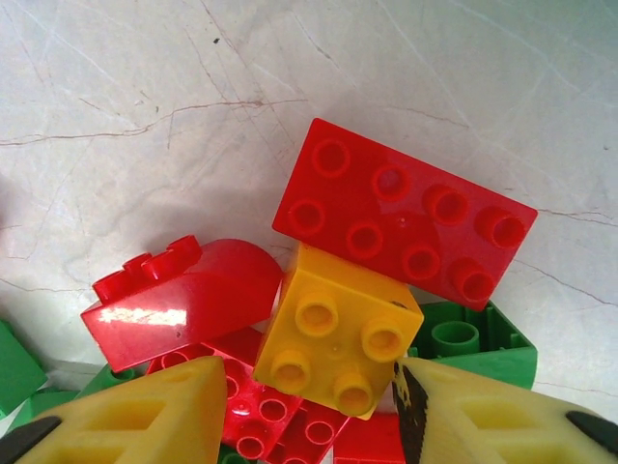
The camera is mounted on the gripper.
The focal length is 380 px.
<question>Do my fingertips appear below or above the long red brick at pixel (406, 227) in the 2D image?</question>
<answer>In the 2D image, the fingertips are below the long red brick at pixel (406, 227).</answer>
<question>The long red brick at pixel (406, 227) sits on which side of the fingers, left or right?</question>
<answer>Should be right.</answer>
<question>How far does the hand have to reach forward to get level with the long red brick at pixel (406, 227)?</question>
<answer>Approx. 23 millimetres.</answer>
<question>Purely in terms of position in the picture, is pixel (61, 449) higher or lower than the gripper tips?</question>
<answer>In the picture, pixel (61, 449) appears lower than the gripper tips.</answer>
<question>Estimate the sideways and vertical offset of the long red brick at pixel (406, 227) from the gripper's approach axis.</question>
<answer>Go 25 millimetres to the right and 30 millimetres up.</answer>
